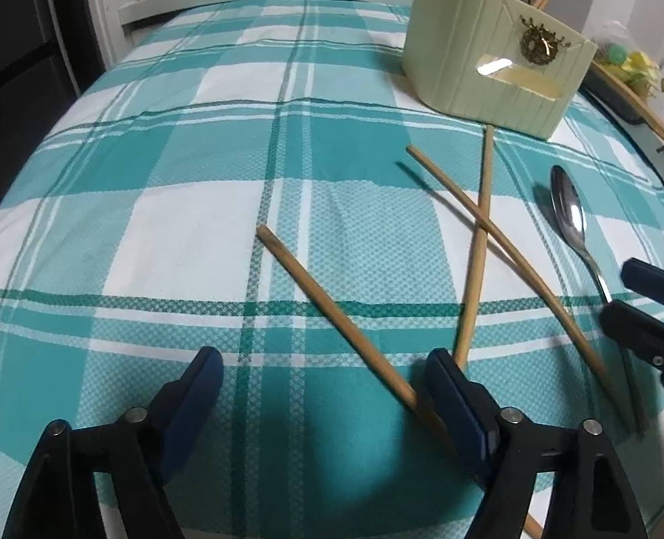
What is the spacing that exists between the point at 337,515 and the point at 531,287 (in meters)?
0.146

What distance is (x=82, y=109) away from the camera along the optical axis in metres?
0.215

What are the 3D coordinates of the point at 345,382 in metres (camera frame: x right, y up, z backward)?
(0.006, -0.044, -0.116)

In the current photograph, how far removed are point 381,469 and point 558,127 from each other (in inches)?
15.30

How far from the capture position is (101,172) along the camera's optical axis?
16.7cm

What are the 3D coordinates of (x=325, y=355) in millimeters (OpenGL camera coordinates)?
(-2, -34, -121)

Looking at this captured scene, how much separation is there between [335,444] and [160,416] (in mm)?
64

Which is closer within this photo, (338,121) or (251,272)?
(251,272)

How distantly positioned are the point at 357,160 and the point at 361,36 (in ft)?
0.946

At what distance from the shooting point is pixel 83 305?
11.9 cm

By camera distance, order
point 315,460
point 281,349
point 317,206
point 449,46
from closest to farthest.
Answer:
1. point 315,460
2. point 281,349
3. point 317,206
4. point 449,46

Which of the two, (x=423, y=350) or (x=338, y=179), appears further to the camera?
(x=338, y=179)

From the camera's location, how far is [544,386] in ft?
0.384

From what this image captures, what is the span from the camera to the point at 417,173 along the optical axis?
0.183 metres

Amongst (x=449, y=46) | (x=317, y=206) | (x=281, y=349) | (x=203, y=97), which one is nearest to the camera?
(x=281, y=349)

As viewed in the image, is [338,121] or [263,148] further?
[338,121]

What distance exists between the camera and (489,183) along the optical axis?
0.183 meters

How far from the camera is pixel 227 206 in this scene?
0.156 m

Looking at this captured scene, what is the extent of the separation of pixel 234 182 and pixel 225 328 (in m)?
0.087

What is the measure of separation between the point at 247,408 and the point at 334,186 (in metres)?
0.122

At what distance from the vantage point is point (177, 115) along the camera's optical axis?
0.203m

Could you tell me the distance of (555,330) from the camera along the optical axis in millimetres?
132

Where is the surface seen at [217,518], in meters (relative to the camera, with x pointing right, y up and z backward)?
(-0.042, -0.093, -0.081)
